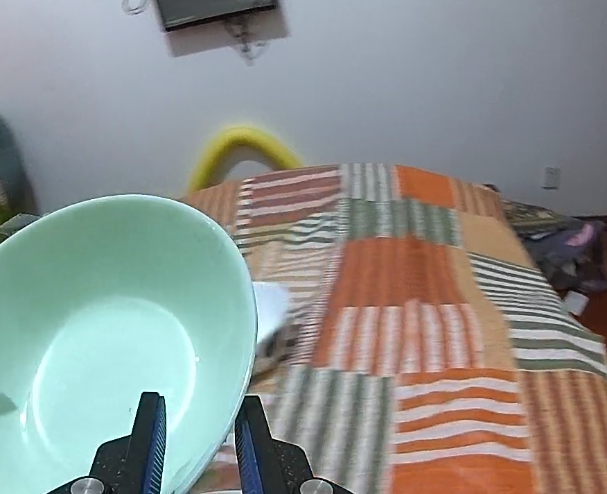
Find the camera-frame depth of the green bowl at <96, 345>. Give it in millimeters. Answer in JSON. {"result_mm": 165}
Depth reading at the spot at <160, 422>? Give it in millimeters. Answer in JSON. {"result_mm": 96}
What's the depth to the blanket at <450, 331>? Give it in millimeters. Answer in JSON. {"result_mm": 402}
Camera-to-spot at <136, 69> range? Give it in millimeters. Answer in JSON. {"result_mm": 1389}
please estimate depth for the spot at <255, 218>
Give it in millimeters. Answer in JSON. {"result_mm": 791}
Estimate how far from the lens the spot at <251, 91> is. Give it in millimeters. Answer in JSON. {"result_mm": 1455}
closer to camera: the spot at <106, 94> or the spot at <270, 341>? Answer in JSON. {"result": "spot at <270, 341>"}
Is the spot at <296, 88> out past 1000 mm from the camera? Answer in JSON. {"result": true}
